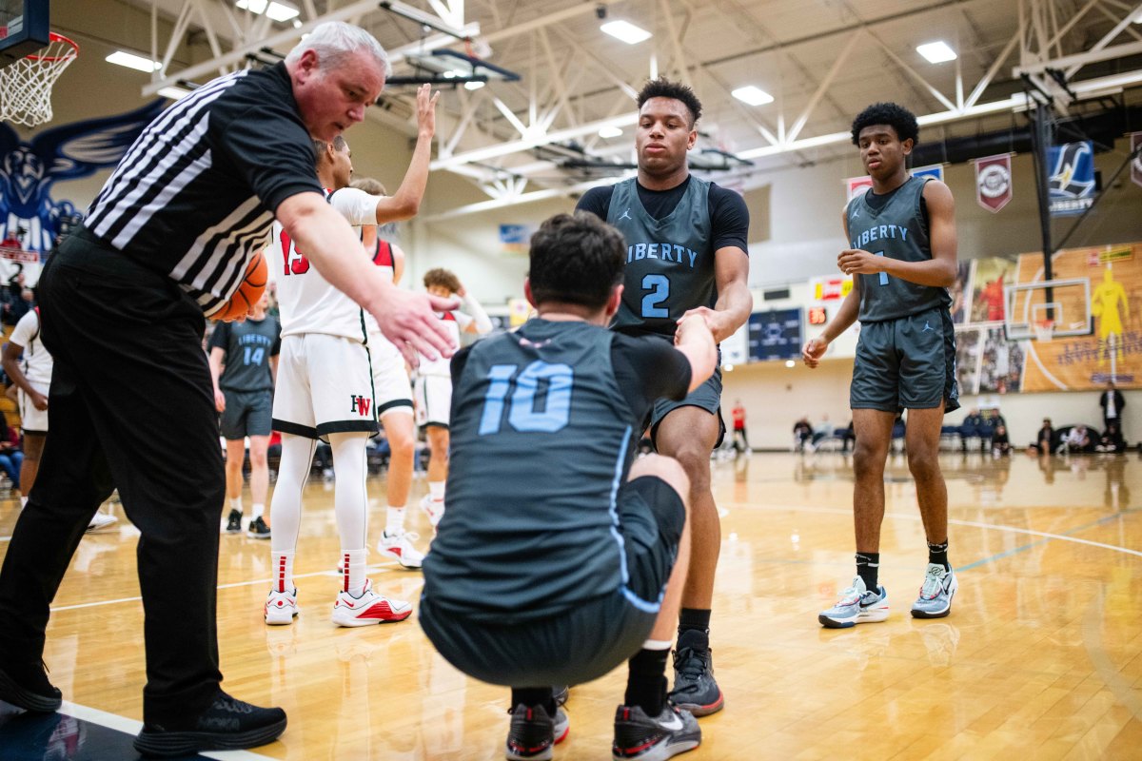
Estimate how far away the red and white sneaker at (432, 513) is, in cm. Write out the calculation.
Edges: (432, 494), (432, 526)
Actual size parallel to the image plane ≈ 23.9 cm
Size in pixels = 526 − 494 = 32 px
Focal length ≈ 890 px
Depth = focal length × actual size / size in pixels = 890 × 23.9 / 32 = 664.7 cm
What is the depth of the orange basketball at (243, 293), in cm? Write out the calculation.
Edges: (263, 253), (216, 320)
Actual size parallel to the image plane ≈ 25.3 cm
Size in pixels = √((263 − 216)² + (320 − 253)²) = 82 px
Depth = focal length × actual size / size in pixels = 890 × 25.3 / 82 = 274.6 cm
